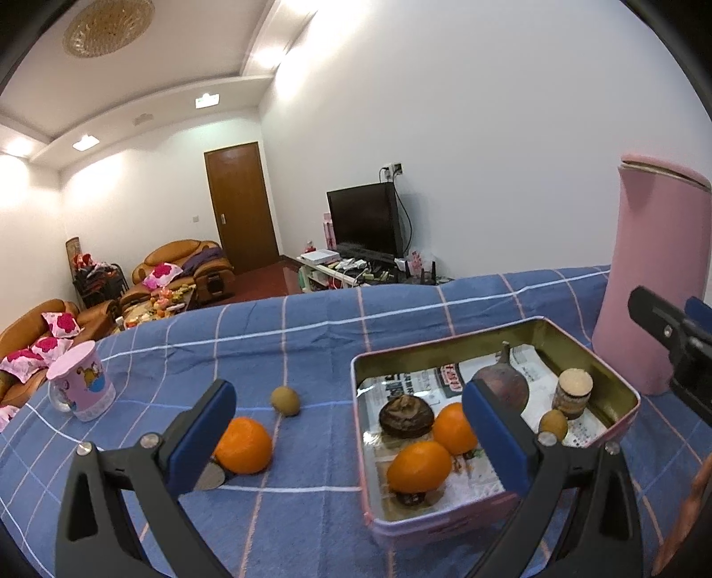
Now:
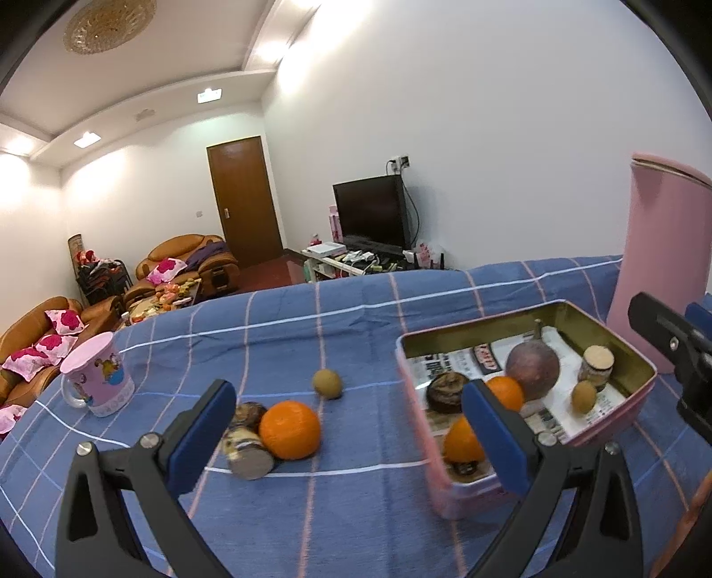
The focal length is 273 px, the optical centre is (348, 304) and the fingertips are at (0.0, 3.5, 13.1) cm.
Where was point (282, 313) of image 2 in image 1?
[250, 327]
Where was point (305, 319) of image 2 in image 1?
[271, 334]
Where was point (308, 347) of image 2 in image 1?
[272, 363]
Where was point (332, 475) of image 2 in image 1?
[278, 492]
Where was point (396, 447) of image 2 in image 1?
[344, 470]
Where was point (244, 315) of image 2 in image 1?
[214, 328]
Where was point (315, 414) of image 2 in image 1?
[268, 431]
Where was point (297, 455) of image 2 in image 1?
[247, 470]
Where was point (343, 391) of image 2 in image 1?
[301, 409]
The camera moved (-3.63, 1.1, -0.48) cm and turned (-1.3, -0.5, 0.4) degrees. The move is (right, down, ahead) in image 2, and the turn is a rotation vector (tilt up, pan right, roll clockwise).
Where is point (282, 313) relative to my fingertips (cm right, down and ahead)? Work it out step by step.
Same point in image 1: (250, 327)
Lens distortion: too large to triangulate
Estimated depth ≈ 31.2 cm
Right of the camera = (x - centre x) · depth / focal length = (282 - 348) · 31.2 / 273 = -7.5 cm
Down from the camera = (y - centre y) · depth / focal length = (313 - 304) · 31.2 / 273 = 1.0 cm
From the fingertips = (right, down, depth) - fingertips = (-7.5, 1.0, 31.2) - (0.0, 3.5, 13.1) = (-7.5, -2.5, 18.1) cm
Is that point where the fingertips would close? no
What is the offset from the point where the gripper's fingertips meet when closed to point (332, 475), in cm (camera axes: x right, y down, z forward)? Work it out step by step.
Same point in image 1: (278, 492)
Lens distortion: too large to triangulate
Estimated depth ≈ 16.3 cm
Right of the camera ≈ -1.1 cm
Down from the camera ≈ 12.0 cm
From the fingertips = (right, down, depth) - fingertips = (-1.1, 12.0, 16.3) - (0.0, 3.5, 13.1) = (-1.1, 8.5, 3.2) cm
Is that point where the fingertips would close? no
